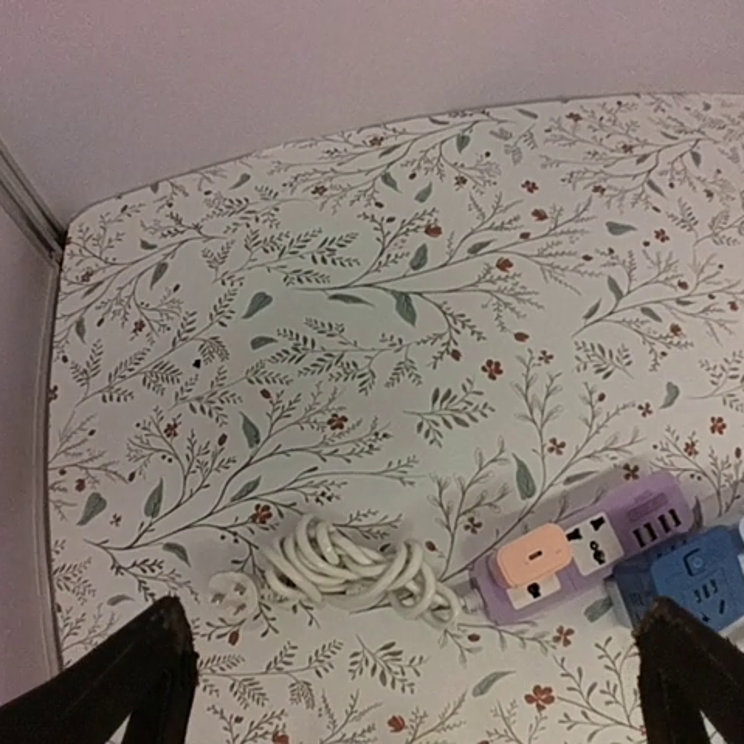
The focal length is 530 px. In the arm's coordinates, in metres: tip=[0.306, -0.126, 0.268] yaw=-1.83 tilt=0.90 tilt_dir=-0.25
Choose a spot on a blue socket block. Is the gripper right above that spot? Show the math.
Blue socket block: pixel (693, 569)
Spot straight below the gripper: (418, 622)
Error right in the picture ≈ 0.156 m
Error up in the picture ≈ 0.019 m
Picture right, in the arm's axes = (cos(yaw), sin(yaw)) = (cos(-1.83), sin(-1.83)) = (-0.256, -0.967)
Picture up, in the arm's axes = (-sin(yaw), cos(yaw)) = (0.967, -0.256)
Move = error right * picture right + error up * picture up = 0.156 * (-0.256, -0.967) + 0.019 * (0.967, -0.256) = (-0.022, -0.156) m
Goal = tip + move = (0.306, -0.126) + (-0.022, -0.156) = (0.284, -0.282) m
Length of the move = sqrt((-0.022)^2 + (-0.156)^2) = 0.158 m
Lined up (within 0.02 m)? 0.158 >= 0.02, so no
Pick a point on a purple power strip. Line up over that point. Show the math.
Purple power strip: pixel (642, 512)
Spot straight below the gripper: (418, 622)
Error right in the picture ≈ 0.154 m
Error up in the picture ≈ 0.066 m
Picture right, in the arm's axes = (cos(yaw), sin(yaw)) = (cos(-1.83), sin(-1.83)) = (-0.256, -0.967)
Picture up, in the arm's axes = (-sin(yaw), cos(yaw)) = (0.967, -0.256)
Move = error right * picture right + error up * picture up = 0.154 * (-0.256, -0.967) + 0.066 * (0.967, -0.256) = (0.024, -0.166) m
Goal = tip + move = (0.306, -0.126) + (0.024, -0.166) = (0.330, -0.292) m
Length of the move = sqrt(0.024^2 + (-0.166)^2) = 0.168 m
Lined up already (within 0.02 m)? 0.168 >= 0.02, so no
